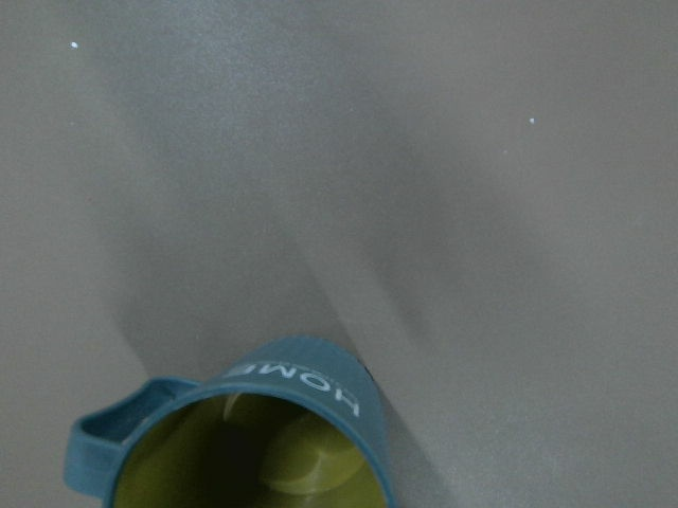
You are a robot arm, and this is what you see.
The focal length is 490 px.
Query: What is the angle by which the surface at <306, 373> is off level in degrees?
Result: 90°
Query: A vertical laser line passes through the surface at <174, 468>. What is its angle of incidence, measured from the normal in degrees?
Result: 88°
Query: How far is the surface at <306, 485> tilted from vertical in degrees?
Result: 86°
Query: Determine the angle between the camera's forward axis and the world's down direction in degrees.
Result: 4°
